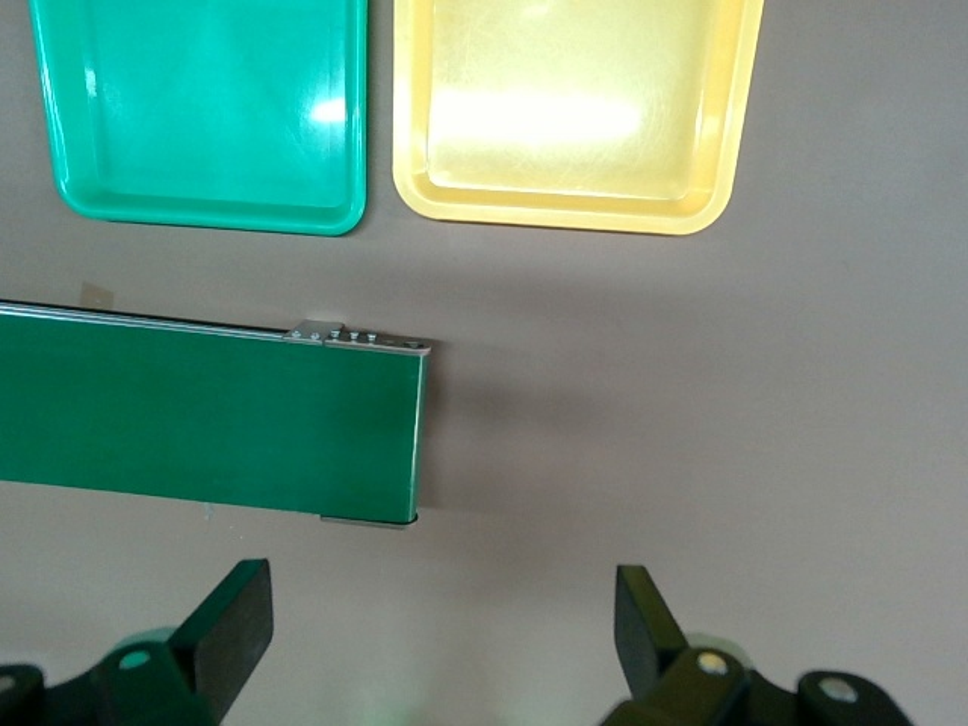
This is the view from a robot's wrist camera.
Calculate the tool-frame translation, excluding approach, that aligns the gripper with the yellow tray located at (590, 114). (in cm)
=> right 9.6 centimeters and up 22.3 centimeters
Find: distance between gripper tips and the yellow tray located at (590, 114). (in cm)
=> 40.7 centimeters
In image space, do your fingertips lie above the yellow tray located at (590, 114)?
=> no
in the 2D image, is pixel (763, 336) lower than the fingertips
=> no
